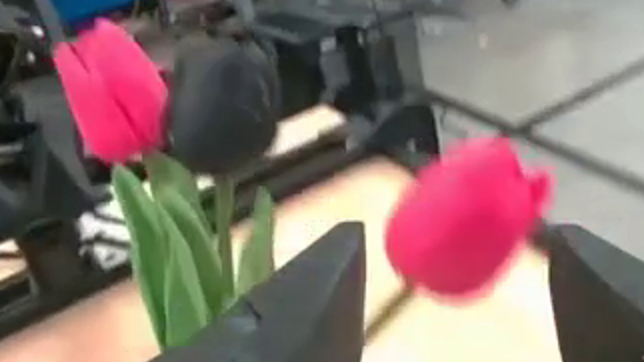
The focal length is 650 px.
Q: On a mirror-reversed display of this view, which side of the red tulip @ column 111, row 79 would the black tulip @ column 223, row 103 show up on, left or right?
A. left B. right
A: A. left
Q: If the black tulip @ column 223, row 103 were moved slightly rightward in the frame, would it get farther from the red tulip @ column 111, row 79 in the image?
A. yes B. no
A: A. yes
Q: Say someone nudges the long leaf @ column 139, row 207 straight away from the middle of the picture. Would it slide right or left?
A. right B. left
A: B. left
